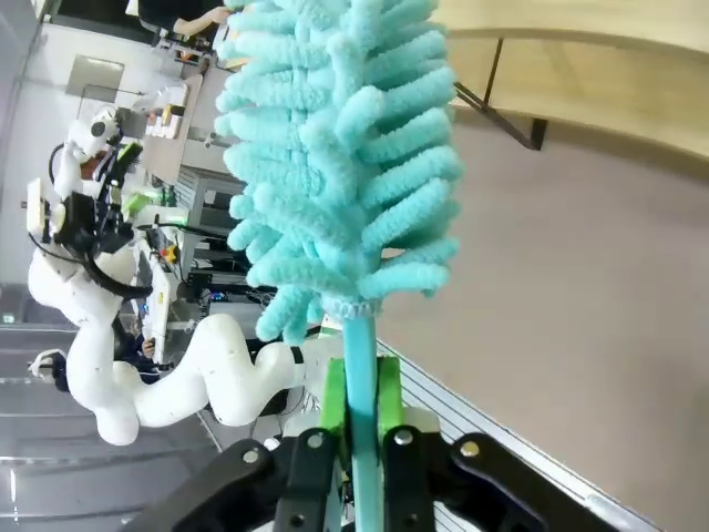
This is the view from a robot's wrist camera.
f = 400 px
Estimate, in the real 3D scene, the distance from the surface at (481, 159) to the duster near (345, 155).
Around 59.5 centimeters

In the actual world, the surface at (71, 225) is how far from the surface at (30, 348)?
Around 476.4 centimeters

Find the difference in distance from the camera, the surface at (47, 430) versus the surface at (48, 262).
Around 238.6 centimeters

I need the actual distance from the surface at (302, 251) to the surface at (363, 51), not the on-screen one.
Around 5.7 centimeters

